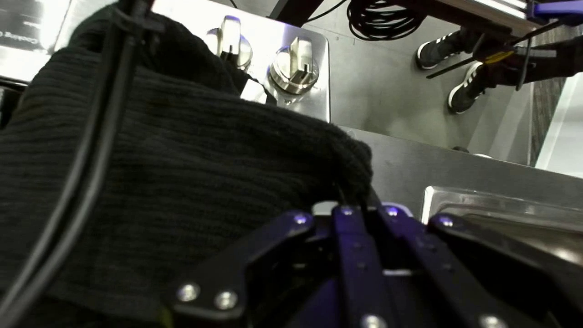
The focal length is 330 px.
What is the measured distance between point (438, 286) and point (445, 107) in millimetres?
1781

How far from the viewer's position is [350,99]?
149.4cm

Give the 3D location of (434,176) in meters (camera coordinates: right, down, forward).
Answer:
(0.207, 0.018, 0.486)

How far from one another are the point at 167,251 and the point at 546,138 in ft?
7.36

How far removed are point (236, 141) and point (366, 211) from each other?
7.8 centimetres

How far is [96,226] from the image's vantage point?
162 mm

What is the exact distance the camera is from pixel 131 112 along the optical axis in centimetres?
18.1

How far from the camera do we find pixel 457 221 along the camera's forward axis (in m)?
0.12

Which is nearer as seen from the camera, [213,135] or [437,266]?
[437,266]

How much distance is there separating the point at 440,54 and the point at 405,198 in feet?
4.13

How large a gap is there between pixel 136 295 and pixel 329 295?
11.4 centimetres

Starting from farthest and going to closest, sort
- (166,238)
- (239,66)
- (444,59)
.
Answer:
(444,59) → (239,66) → (166,238)

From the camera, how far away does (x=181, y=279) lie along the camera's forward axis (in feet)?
0.29

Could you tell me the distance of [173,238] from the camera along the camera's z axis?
16.3cm

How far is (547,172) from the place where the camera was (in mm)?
569

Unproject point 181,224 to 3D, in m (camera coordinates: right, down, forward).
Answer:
(-0.054, 0.030, 0.164)

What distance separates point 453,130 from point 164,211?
176.5 centimetres

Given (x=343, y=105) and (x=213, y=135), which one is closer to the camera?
(x=213, y=135)

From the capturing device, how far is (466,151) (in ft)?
5.49

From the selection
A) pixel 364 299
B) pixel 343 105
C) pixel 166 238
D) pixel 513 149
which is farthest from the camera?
pixel 513 149

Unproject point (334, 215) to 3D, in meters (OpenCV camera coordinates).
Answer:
(0.016, 0.019, 0.125)

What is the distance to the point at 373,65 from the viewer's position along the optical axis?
1548mm

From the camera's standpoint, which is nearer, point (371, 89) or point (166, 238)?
point (166, 238)
